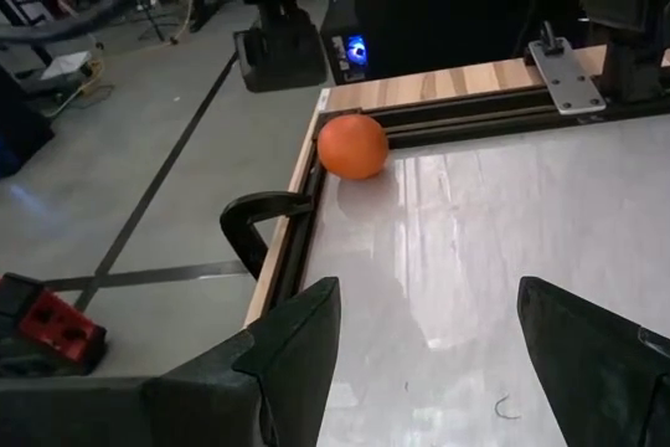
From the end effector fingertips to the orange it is 33 cm.
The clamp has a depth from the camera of 42 cm.
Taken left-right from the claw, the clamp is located 17 cm to the left.
